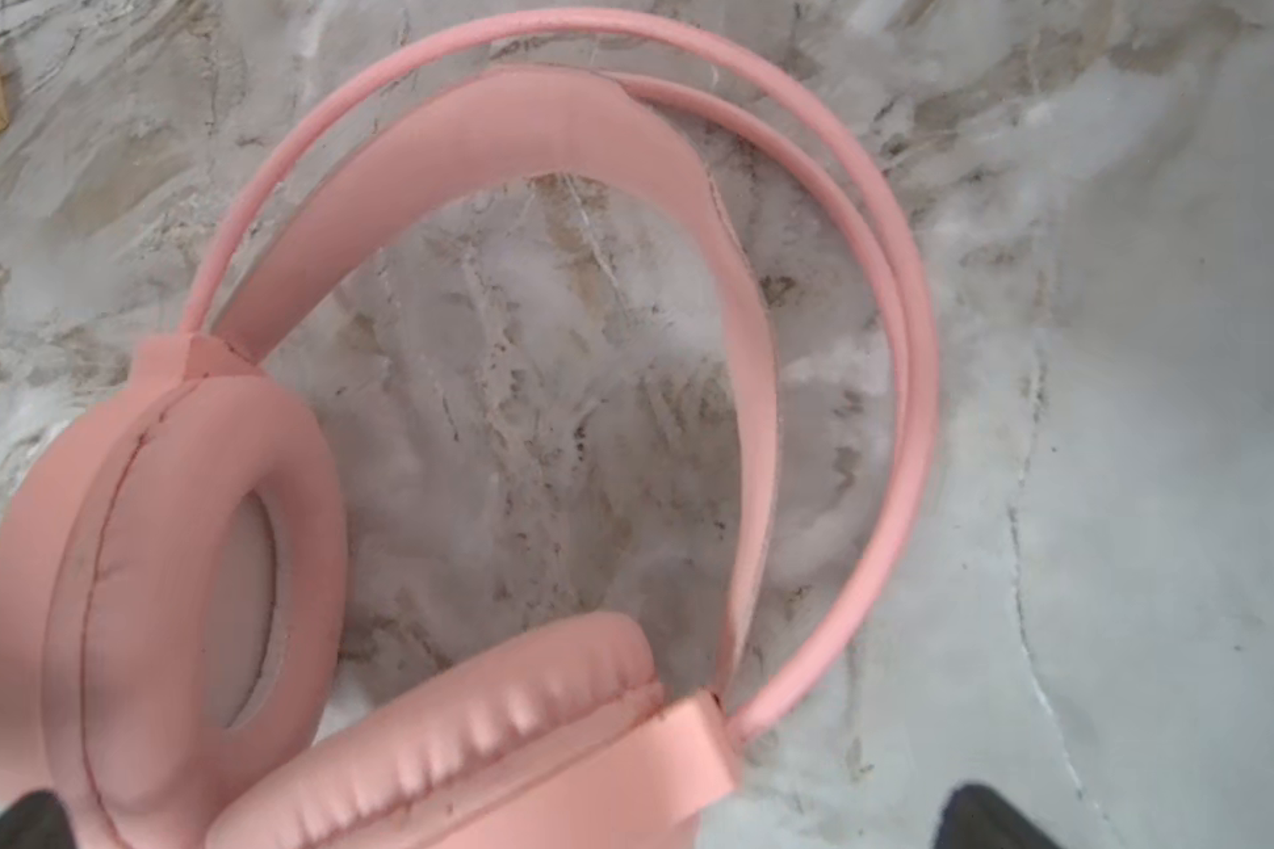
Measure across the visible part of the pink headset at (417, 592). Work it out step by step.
Real size ≈ 14.4 cm
Opposite edges: (130, 375), (703, 809)
Size in the image = √((703 - 130)² + (809 - 375)²) = 719 px
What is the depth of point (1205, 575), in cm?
18.7
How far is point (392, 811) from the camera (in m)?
0.15
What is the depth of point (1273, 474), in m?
0.19
